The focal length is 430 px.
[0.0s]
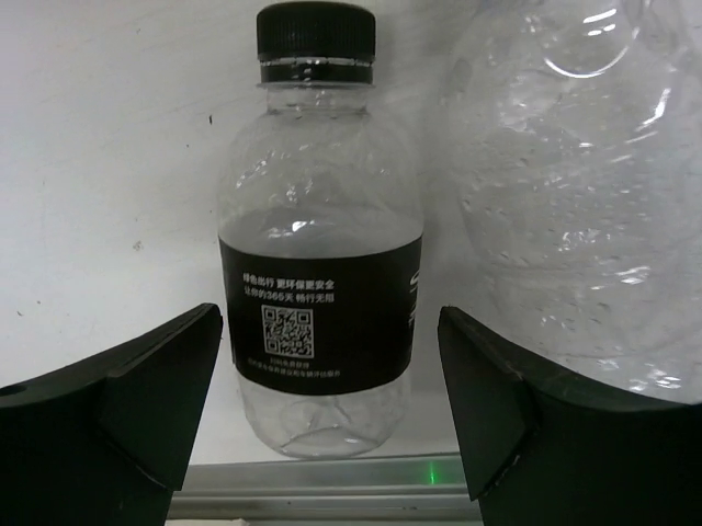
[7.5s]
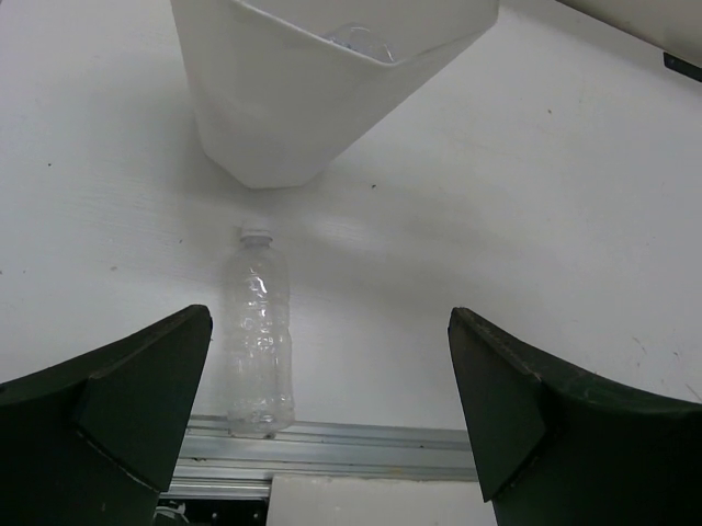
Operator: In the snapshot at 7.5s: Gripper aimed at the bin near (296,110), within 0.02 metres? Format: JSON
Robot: {"estimate": false}
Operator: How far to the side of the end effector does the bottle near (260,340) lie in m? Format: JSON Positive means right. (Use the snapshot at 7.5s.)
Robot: {"right_m": -0.083}
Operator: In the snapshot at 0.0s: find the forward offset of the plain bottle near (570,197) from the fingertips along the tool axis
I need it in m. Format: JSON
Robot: {"estimate_m": 0.027}
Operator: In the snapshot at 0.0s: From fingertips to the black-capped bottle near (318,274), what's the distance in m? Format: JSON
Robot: {"estimate_m": 0.043}
